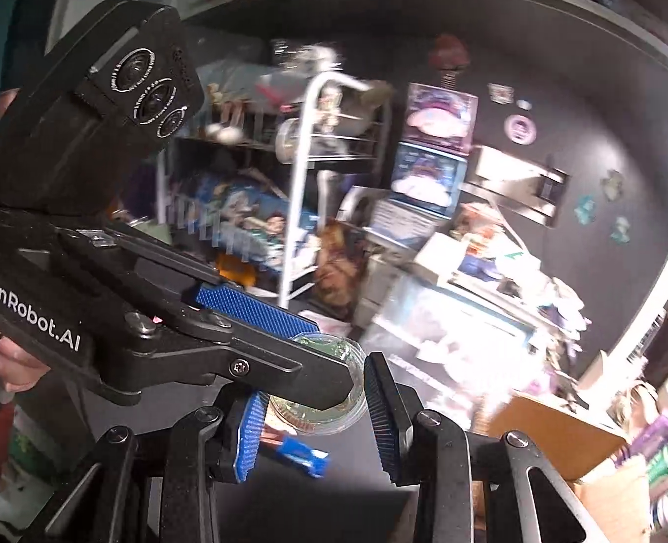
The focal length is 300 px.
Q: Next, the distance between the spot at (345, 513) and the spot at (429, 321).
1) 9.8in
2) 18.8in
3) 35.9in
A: 1
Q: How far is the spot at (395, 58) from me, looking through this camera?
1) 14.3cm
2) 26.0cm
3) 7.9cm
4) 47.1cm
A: 4
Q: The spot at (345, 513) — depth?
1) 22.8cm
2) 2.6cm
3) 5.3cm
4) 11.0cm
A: 1
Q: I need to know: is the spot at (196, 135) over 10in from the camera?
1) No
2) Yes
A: 2
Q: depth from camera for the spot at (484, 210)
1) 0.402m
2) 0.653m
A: 1
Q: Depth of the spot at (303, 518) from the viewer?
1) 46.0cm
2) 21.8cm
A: 2
